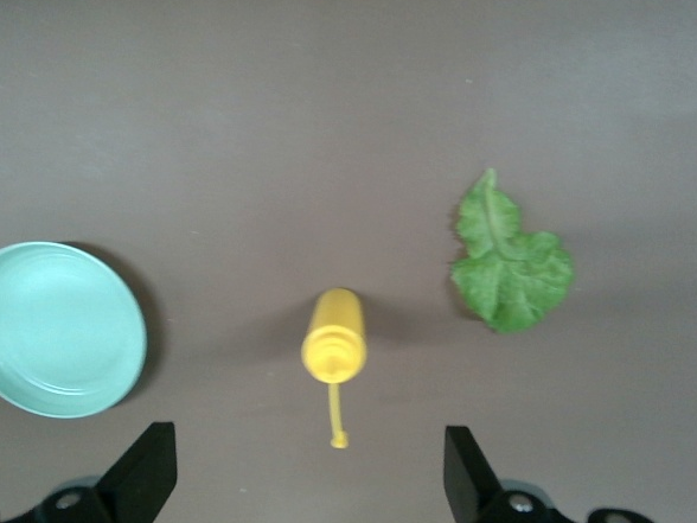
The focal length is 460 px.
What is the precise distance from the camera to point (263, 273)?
49.5cm

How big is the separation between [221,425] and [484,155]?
419 mm

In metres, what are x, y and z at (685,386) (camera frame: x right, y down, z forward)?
(0.380, 0.140, 0.514)

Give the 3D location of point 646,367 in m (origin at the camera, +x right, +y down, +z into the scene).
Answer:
(0.333, 0.118, 0.510)

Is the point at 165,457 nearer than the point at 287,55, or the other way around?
the point at 165,457

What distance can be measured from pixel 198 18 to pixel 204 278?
0.26 m

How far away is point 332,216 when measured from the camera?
1.580 ft

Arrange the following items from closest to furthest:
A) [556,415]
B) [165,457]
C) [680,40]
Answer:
[165,457] → [680,40] → [556,415]

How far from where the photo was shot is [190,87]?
458 millimetres

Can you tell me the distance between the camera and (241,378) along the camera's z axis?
20.43 inches

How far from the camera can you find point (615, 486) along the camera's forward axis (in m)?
0.54

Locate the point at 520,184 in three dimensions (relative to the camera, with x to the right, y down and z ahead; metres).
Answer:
(0.177, -0.079, 0.473)

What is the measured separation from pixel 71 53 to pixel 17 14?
60 mm

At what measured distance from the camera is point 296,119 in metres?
0.46

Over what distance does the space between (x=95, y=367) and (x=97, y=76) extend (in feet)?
1.02

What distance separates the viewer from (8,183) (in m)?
0.48

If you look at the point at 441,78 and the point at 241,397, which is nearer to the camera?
the point at 441,78

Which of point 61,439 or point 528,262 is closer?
point 528,262

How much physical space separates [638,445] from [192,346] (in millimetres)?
527

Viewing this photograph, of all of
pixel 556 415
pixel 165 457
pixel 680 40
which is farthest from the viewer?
pixel 556 415

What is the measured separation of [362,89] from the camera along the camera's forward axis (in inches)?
17.98

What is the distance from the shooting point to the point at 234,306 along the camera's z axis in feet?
1.65

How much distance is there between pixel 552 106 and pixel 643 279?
210 millimetres
